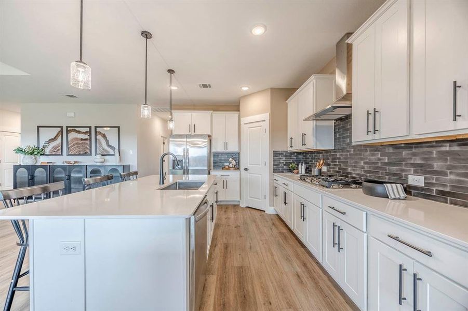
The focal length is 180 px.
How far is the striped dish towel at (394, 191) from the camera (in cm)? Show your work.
Edge pixels: (384, 184), (406, 198)
True size ≈ 20.4 cm
Size in the image = √((406 − 384)² + (198 − 184)²) = 26 px
Distance = focal length × true size / size in the image = 180 × 20.4 / 26 = 141.2 cm
